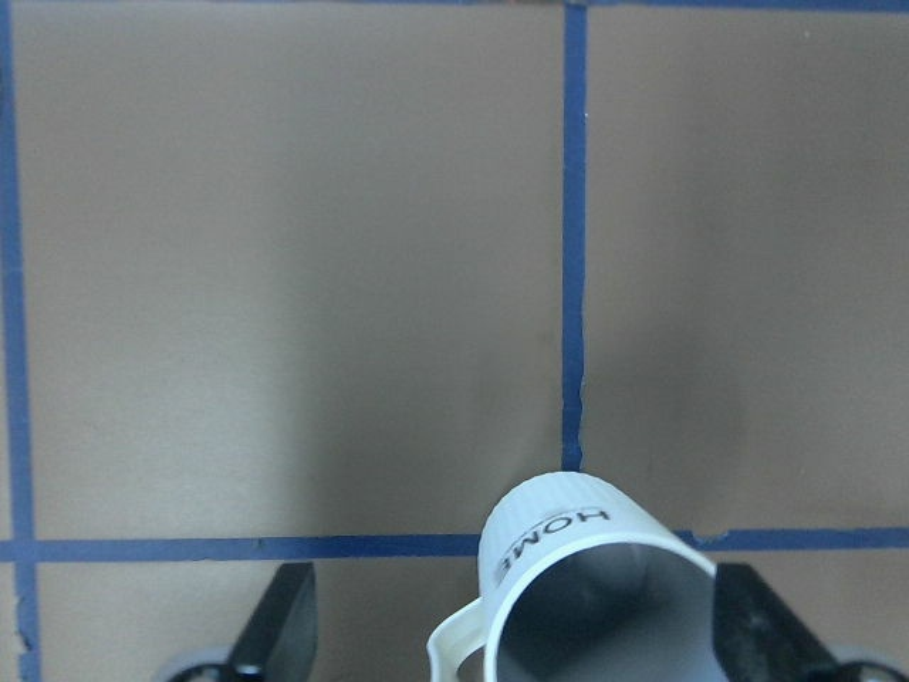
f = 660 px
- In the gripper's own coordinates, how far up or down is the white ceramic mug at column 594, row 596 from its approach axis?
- down by 6.7cm
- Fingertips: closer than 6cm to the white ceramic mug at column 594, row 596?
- nope
